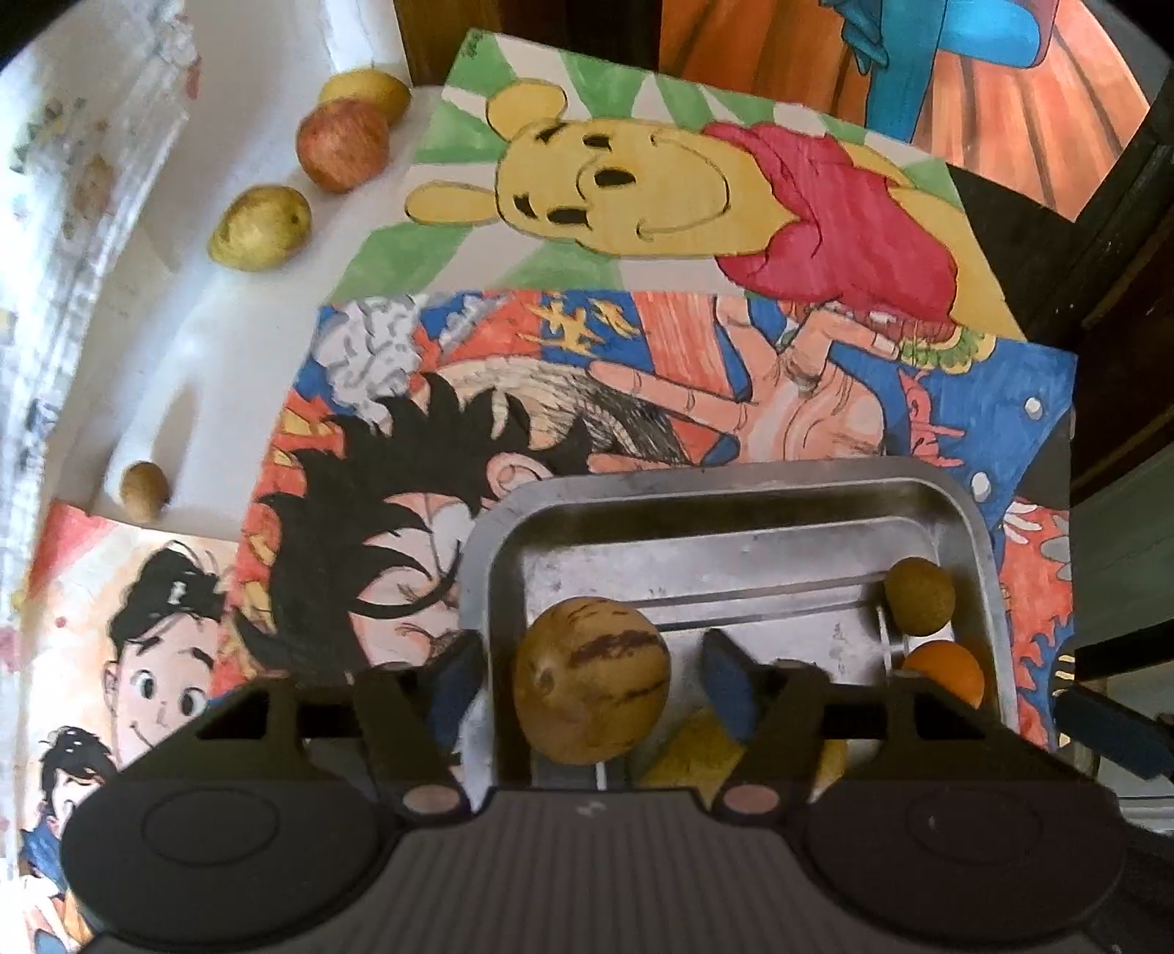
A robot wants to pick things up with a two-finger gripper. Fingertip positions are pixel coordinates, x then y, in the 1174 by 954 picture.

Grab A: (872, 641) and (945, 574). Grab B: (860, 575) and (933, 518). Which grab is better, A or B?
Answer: A

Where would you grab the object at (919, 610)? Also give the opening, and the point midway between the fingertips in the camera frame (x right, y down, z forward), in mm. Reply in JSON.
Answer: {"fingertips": [[883, 539], [927, 666]], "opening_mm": 52, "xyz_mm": [117, 35, 175]}

